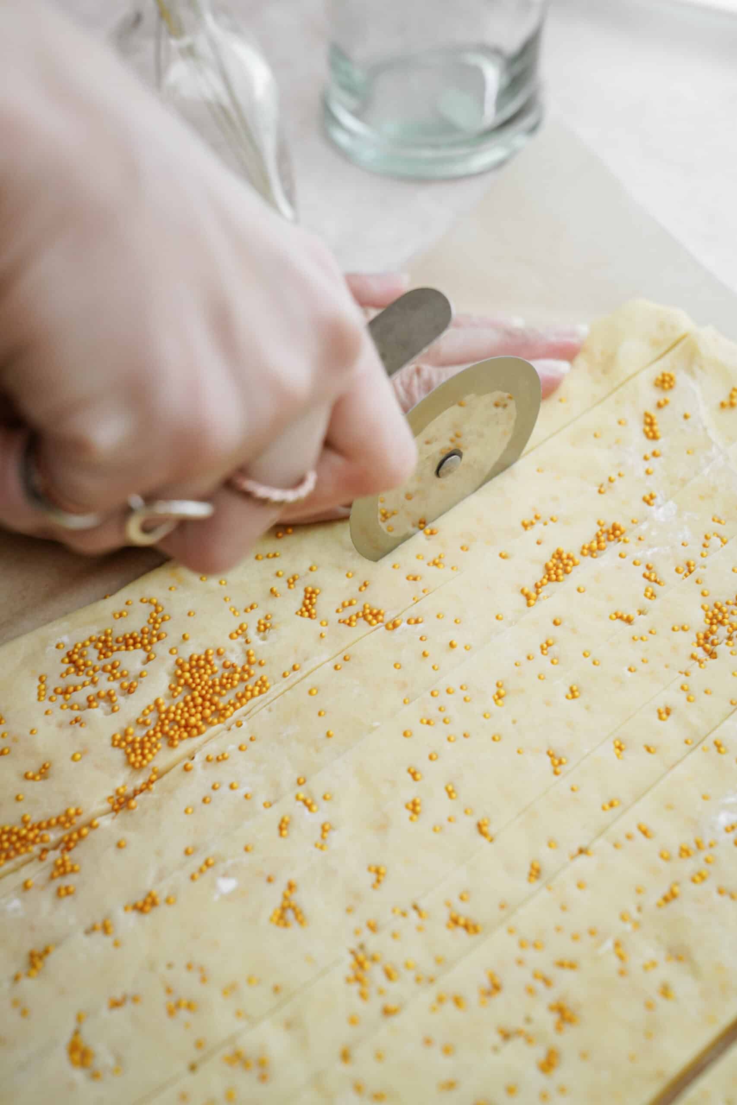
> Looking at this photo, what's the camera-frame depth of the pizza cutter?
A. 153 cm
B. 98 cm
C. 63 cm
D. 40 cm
D
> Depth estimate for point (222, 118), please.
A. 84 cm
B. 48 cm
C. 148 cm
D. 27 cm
B
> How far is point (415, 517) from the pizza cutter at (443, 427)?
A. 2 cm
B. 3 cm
B
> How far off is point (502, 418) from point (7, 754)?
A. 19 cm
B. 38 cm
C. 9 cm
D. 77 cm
A
